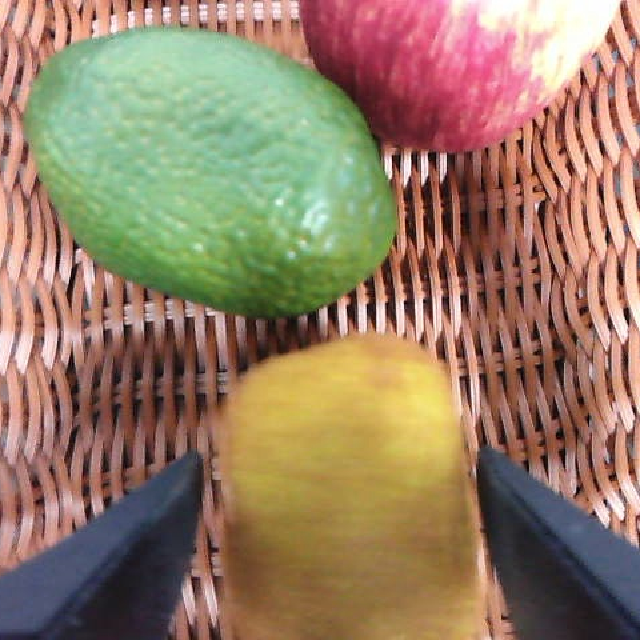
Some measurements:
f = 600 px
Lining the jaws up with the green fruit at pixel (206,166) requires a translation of 2.7 centimeters to the left and 5.8 centimeters up.
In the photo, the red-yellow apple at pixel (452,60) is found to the right of the gripper.
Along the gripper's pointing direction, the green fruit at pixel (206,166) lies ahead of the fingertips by 1.4 centimeters.
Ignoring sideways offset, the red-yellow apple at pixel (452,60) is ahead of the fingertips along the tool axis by 2.5 centimeters.
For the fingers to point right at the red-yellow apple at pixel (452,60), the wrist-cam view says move up.
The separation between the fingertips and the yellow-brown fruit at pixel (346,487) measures 1.4 centimeters.
